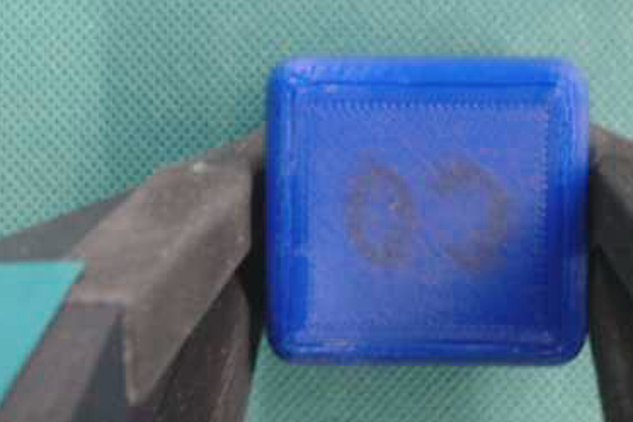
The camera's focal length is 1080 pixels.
> open gripper how much for the blue block seen at column 426, row 215 in millimetres?
approx. 39mm
> What is the distance between the camera and the blue block seen at column 426, row 215 in millimetres?
approx. 133mm
